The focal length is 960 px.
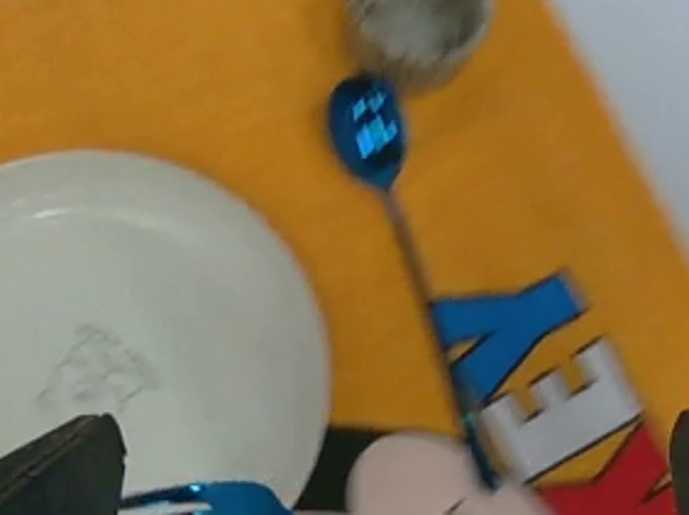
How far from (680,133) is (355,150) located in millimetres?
186

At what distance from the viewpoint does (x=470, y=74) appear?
1.648ft

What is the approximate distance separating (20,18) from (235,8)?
10.3cm

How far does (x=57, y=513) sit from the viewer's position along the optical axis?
0.403 ft

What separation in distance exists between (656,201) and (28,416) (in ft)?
1.07

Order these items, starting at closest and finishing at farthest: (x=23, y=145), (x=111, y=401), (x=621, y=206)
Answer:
1. (x=111, y=401)
2. (x=23, y=145)
3. (x=621, y=206)

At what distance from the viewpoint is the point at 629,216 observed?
490mm

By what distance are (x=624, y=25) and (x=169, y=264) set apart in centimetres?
28.5

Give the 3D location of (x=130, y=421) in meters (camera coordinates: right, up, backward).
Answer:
(-0.092, -0.071, -0.411)

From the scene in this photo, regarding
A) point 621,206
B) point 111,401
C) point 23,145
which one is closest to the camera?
point 111,401

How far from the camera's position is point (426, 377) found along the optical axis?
0.44 m

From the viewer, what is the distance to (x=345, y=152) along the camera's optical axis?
0.46 m

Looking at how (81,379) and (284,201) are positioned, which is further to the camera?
(284,201)

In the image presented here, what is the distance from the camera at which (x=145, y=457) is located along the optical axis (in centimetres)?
40.7

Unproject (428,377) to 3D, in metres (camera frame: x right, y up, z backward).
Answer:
(0.040, -0.056, -0.443)

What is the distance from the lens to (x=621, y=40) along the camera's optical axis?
1.730ft

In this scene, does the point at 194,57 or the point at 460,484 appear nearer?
the point at 460,484

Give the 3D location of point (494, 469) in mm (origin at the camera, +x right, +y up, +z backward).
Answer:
(69, -98, -434)

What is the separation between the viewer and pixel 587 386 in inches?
17.89

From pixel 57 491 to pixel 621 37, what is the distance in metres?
0.47

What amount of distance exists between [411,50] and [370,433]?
0.20 meters

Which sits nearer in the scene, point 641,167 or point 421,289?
point 421,289

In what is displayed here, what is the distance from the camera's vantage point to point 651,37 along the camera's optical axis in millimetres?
531
